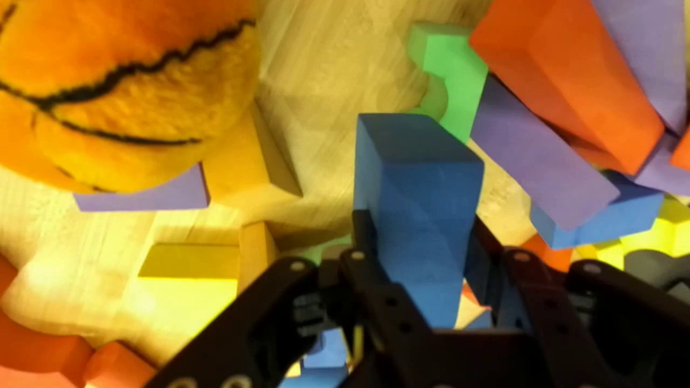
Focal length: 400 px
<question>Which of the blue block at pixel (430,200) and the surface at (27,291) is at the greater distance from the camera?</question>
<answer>The surface at (27,291)</answer>
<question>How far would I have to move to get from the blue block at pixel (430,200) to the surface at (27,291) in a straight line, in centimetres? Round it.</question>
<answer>35 cm</answer>
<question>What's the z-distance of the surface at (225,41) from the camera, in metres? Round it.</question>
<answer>0.16 m</answer>
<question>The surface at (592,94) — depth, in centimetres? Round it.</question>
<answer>20 cm</answer>
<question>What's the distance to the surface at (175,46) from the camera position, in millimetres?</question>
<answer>139 mm</answer>
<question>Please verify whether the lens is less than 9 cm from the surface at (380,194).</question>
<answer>Nope</answer>
